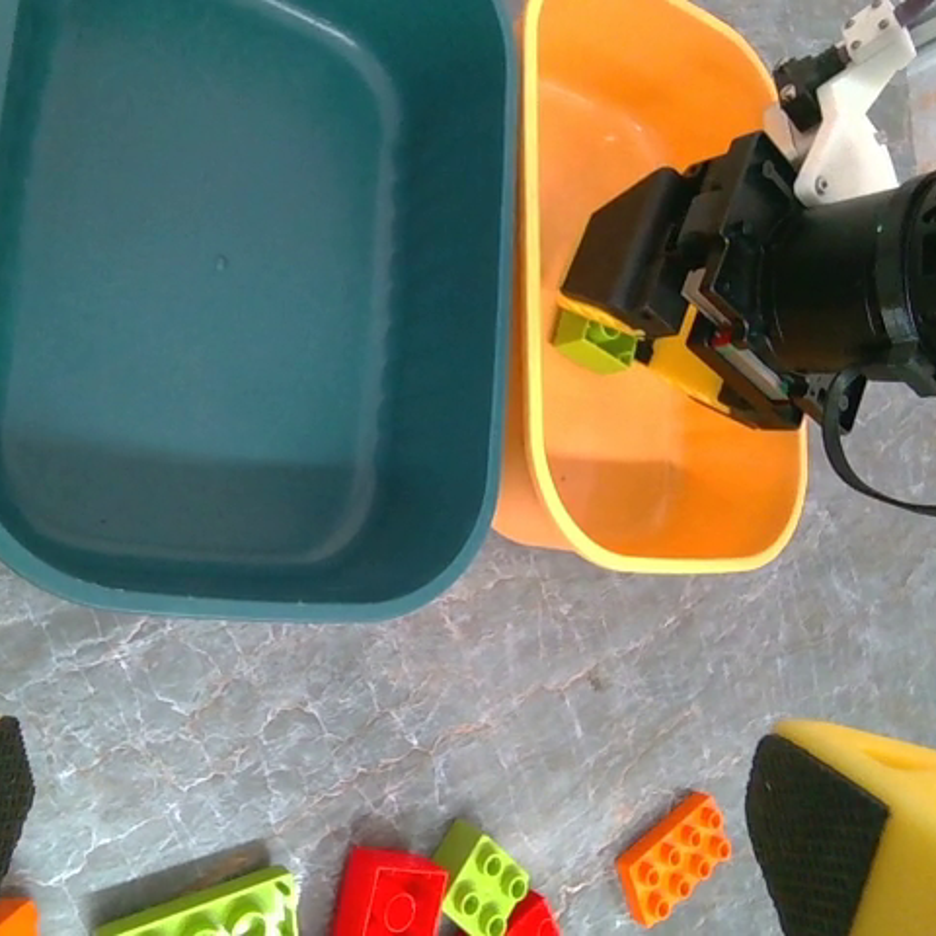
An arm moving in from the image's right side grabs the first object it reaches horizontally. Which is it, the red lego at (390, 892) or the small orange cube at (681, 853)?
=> the small orange cube
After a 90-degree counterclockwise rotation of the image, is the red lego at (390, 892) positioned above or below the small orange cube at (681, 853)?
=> below
